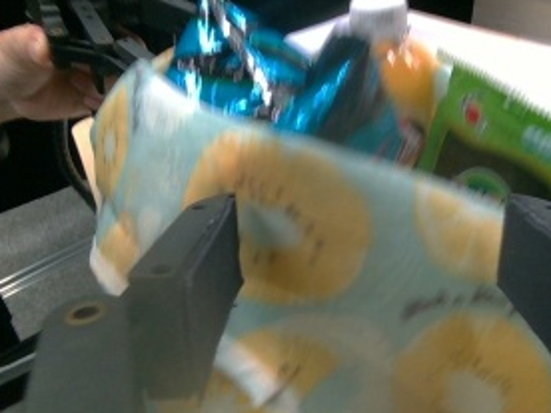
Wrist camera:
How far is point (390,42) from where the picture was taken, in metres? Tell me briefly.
About 0.223 metres.
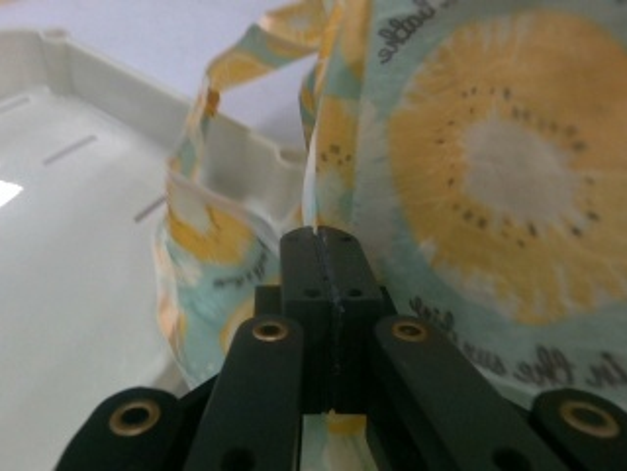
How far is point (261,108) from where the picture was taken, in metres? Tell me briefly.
About 0.297 metres.
